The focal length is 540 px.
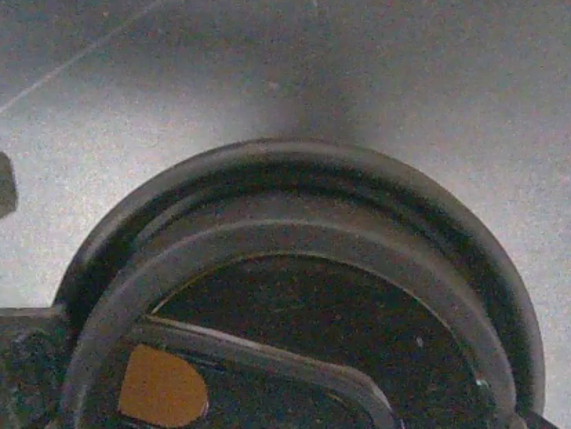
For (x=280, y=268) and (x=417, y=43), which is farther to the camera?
(x=417, y=43)

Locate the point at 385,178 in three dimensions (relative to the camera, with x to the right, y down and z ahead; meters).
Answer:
(0.016, -0.006, 0.086)

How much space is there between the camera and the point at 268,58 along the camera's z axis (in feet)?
0.62

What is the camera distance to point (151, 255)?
0.08 meters

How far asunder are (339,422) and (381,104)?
5.14 inches

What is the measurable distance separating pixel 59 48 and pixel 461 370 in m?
0.18

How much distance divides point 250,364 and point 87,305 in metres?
0.03

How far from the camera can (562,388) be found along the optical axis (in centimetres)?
21.3

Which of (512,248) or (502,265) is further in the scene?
(512,248)

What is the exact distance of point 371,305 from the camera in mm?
80

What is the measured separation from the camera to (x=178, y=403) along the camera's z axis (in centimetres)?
8.4

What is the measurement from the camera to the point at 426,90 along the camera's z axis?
0.19m

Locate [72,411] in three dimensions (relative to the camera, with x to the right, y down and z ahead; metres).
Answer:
(-0.032, 0.030, 0.079)

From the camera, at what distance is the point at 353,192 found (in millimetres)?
88

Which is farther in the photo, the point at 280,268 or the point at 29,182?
the point at 29,182

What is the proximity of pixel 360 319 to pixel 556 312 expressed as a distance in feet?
0.51

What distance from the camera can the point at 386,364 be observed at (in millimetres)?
81

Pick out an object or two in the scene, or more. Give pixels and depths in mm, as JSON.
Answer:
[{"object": "lid", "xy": [290, 368], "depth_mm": 80}]
